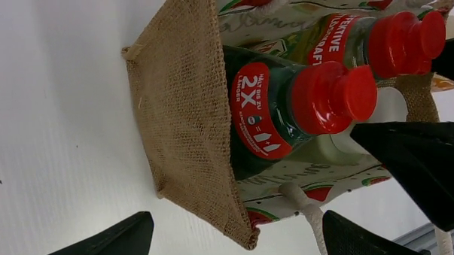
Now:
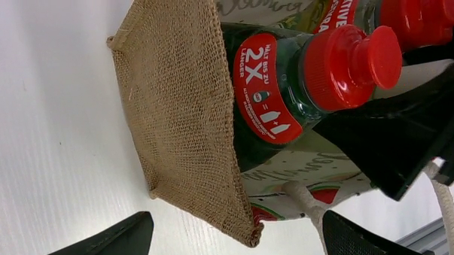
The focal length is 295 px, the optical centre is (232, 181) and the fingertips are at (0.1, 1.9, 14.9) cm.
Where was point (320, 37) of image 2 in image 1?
[306, 72]
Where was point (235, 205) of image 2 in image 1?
[234, 212]
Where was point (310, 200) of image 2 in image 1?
[304, 199]
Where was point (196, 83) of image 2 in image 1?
[199, 103]
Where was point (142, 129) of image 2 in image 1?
[150, 135]
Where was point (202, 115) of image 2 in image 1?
[202, 132]
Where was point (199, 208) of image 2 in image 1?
[204, 211]
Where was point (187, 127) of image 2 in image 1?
[190, 139]
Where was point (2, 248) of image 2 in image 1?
[24, 240]
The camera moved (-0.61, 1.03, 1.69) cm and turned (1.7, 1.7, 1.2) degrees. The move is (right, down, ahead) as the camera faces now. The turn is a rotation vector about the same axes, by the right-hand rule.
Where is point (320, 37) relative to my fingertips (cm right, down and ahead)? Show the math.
Match in image 1: (306, 72)
Lens distortion: small
Without the rotation = (306, 72) rotated by (-1.7, -1.7, -1.2) degrees = (294, 81)
Shift in y = 81 - 37 = 44 px
Pixels from centre = 81 - 181 = -100 px
Depth = (focal length * move down - pixels from centre * move ahead) / shift = (295 * 1.03 - (-100) * 1.69) / 44 = (303.85 - (-169)) / 44 = 472.85 / 44 = 10.7 cm
Right of the camera = (x - centre x) * depth / focal length = (320 - 232) * 10.7 / 295 = 3.2 cm
Down from the camera = (y - centre y) * depth / focal length = (37 - 181) * 10.7 / 295 = -5.2 cm
From the fingertips = (right, down, depth) - fingertips = (3.2, -5.2, 10.7) - (0.1, 1.9, 14.9) = (3.1, -7.1, -4.2) cm
Would closing now pinch that exact spot? no
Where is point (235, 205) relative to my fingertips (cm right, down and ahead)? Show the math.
Match in image 1: (234, 212)
Lens distortion: small
Without the rotation = (234, 212) rotated by (-1.7, -1.7, -1.2) degrees = (226, 221)
Shift in y = 221 - 205 = 16 px
Pixels from centre = 221 - 181 = 40 px
Depth = (focal length * move down - pixels from centre * move ahead) / shift = (295 * 1.03 - 40 * 1.69) / 16 = (303.85 - 67.6) / 16 = 236.25 / 16 = 14.8 cm
Right of the camera = (x - centre x) * depth / focal length = (235 - 232) * 14.8 / 295 = 0.2 cm
Down from the camera = (y - centre y) * depth / focal length = (205 - 181) * 14.8 / 295 = 1.2 cm
From the fingertips = (right, down, depth) - fingertips = (0.2, 1.2, 14.8) - (0.1, 1.9, 14.9) = (0.1, -0.7, -0.1) cm
Would closing now pinch that exact spot? yes
